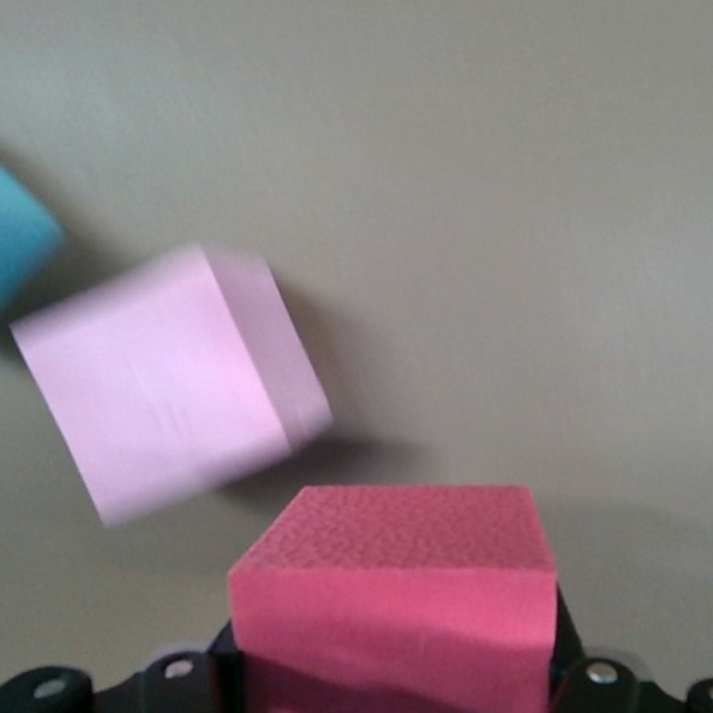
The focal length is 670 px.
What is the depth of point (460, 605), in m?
0.115
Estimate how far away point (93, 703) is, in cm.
10.9
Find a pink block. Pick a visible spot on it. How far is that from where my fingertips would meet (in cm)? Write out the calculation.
Where the fingertips would meet: at (409, 628), depth ≈ 16.4 cm
Pink block: at (173, 379), depth ≈ 19.1 cm
Ahead = object depth - fingertip depth = 19.1 - 16.4 = 2.7 cm
Right of the fingertips ≈ -6.9 cm
Down from the fingertips ≈ -6.2 cm
Total distance = √(ahead² + right² + down²) = √(2.7² + (-6.9)² + (-6.2)²) = 9.7 cm
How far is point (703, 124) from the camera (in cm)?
23.5
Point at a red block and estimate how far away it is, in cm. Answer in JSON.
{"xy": [396, 611], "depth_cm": 11.5}
